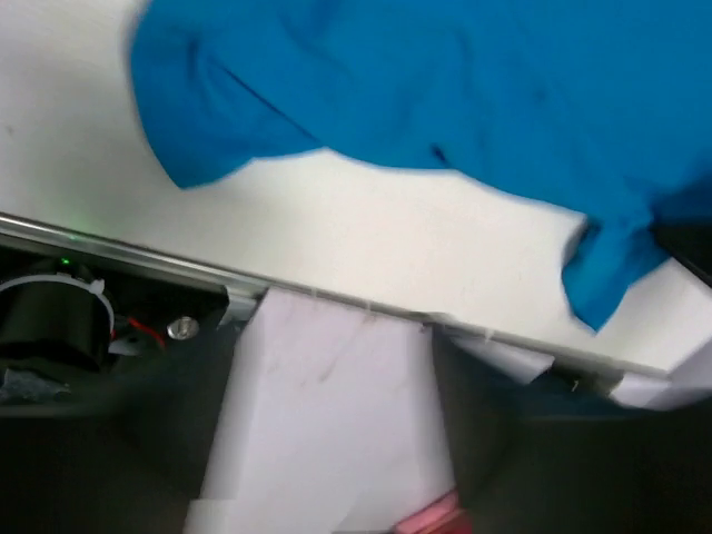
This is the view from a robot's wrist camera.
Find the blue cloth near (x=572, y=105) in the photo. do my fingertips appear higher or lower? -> lower
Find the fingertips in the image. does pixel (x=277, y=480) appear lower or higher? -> lower
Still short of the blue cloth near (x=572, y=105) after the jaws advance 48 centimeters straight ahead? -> no
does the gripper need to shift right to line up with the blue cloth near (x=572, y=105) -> yes
